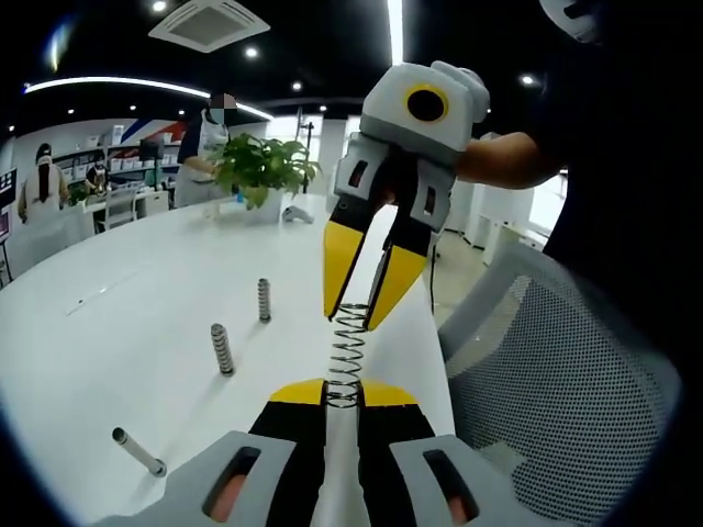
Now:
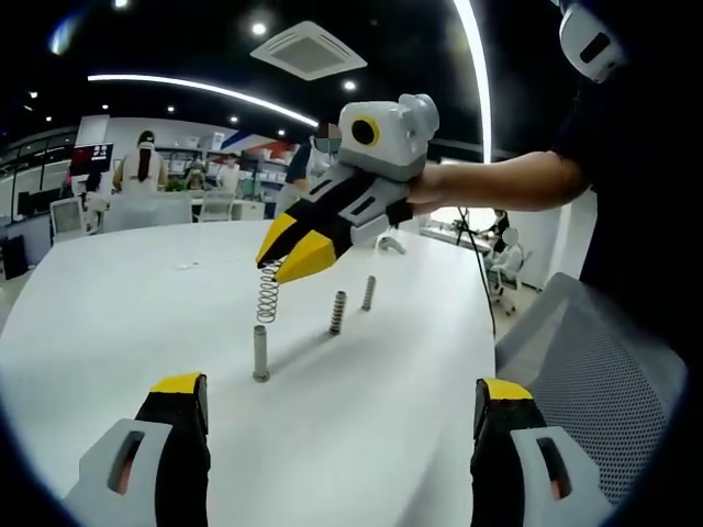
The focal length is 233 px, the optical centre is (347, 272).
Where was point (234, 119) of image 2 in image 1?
[133, 107]
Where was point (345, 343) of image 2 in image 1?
[245, 387]
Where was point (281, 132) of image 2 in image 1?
[181, 112]
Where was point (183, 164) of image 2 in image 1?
[86, 167]
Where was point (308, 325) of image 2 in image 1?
[196, 368]
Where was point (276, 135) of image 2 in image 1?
[176, 116]
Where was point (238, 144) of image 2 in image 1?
[138, 133]
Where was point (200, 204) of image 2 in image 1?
[104, 209]
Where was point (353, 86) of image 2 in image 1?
[254, 52]
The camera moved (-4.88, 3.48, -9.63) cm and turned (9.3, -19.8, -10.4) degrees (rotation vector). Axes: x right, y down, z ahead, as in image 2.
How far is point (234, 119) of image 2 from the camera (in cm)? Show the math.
Same point in image 1: (133, 107)
Lens distortion: too large to triangulate
Depth: about 391.2 cm
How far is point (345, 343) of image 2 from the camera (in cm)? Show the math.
Same point in image 1: (245, 387)
Lens distortion: too large to triangulate
Depth: about 28.7 cm
